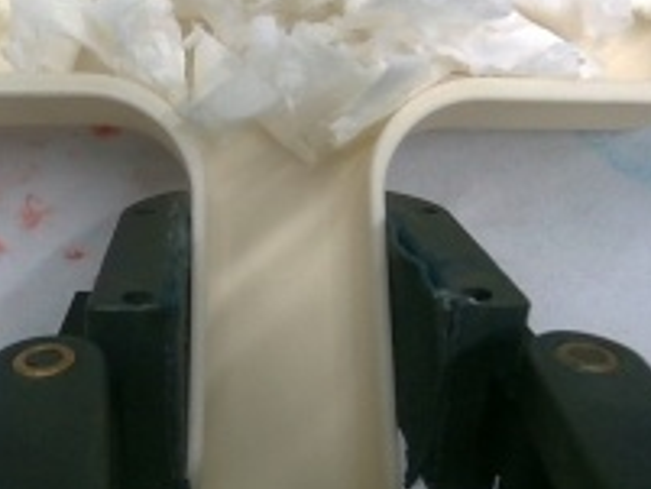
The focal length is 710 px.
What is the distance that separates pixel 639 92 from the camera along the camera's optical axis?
0.096 metres

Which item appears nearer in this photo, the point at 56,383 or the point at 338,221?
the point at 56,383

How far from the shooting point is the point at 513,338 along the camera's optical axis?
72 mm

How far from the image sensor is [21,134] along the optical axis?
109mm

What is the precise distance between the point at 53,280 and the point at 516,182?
7.7 cm

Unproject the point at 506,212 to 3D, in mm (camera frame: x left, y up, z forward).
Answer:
(-29, 5, 121)

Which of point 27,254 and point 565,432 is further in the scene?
point 27,254

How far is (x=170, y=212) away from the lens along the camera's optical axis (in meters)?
0.086

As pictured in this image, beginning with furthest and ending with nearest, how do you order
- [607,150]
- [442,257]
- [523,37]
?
[607,150], [523,37], [442,257]

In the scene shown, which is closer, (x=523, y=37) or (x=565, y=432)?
(x=565, y=432)

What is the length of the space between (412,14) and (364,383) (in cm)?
5.0

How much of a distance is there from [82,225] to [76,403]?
0.059m

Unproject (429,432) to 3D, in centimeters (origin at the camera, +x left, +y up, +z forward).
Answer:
(-1.1, -2.0, 7.5)

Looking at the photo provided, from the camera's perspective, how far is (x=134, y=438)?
0.219ft

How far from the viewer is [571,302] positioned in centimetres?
12.0

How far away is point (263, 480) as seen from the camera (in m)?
0.089

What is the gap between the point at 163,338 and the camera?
0.214 feet

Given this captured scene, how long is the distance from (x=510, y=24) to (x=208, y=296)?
56mm

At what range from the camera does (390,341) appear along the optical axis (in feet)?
0.286

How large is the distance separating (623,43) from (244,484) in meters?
0.086

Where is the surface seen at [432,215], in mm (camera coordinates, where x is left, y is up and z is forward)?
(-13, 3, 91)

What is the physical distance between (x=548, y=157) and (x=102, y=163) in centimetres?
7.4

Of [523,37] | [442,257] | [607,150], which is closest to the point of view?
[442,257]
